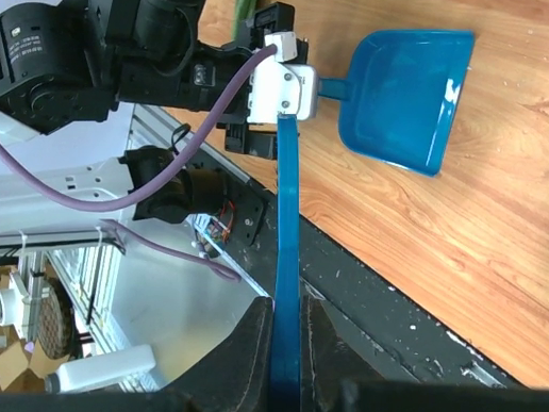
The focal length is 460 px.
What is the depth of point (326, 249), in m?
0.529
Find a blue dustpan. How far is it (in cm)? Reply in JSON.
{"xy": [398, 91], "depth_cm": 44.4}
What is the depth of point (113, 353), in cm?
81.1
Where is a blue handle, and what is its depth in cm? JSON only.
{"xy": [285, 329], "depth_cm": 11.5}
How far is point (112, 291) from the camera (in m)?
0.984
